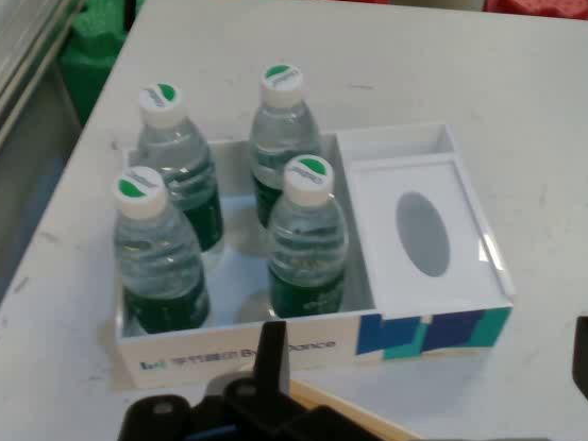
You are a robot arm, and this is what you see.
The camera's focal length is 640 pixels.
How far away does the point at (497, 321) sit from the point where this was shot?
Answer:
From the lens, the point at (497, 321) is about 0.500 m away.
The spot near (425, 326) — depth?
Answer:
The distance between the camera and the spot near (425, 326) comes out to 0.497 m.
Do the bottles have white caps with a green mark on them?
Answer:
Yes, they do.
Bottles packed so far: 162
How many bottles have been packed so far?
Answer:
So far, 162 bottles have been packed.
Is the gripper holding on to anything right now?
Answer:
No, the gripper doesn't appear to be holding anything.
Say whether the point at (454, 254) sits closer to the lens than the point at (263, 258) does. Return a boolean.
Answer:
true
Distance from camera to the point at (157, 191): does it exceed 0.8 m? Return a boolean.
Answer:
false
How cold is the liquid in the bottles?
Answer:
I can't tell the liquid's temperature from a photo.
